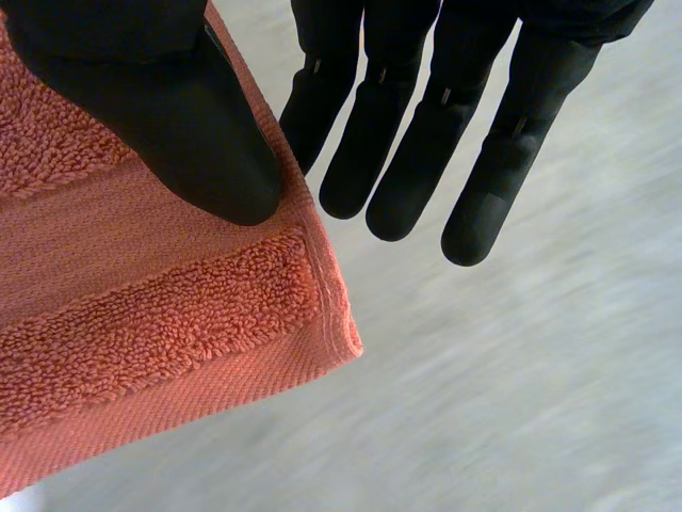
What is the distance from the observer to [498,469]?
0.67 m

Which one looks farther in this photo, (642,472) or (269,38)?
(642,472)

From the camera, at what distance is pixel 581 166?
64.6 centimetres

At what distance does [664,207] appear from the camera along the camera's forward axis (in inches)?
27.50

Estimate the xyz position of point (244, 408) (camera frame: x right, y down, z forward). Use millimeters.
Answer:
(-121, 203, 548)

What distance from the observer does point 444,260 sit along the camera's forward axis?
0.60 metres

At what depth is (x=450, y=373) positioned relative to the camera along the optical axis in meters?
0.62

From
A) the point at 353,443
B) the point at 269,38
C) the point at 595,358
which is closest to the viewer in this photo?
the point at 269,38

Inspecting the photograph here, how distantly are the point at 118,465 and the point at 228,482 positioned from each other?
13.8cm

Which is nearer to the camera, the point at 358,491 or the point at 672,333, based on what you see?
the point at 358,491

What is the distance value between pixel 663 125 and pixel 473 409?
553 millimetres

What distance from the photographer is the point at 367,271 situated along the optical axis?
0.57 metres

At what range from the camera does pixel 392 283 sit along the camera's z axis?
585 mm

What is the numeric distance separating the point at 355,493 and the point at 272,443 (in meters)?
0.15

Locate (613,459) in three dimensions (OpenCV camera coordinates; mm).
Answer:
(484, 362, 729)

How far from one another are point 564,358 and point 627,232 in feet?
0.76

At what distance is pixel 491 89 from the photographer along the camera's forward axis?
1.950ft

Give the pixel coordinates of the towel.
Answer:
(128, 340)
